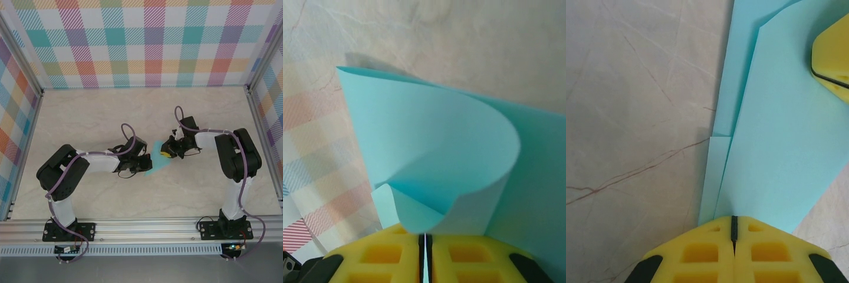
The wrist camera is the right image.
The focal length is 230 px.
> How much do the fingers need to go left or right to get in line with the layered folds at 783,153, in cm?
right: 2.2
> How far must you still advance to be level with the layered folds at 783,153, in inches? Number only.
0.9
